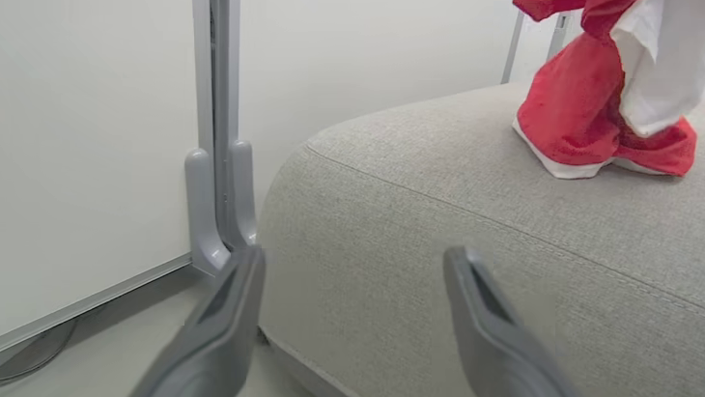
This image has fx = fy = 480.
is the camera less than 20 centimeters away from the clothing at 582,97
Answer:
No
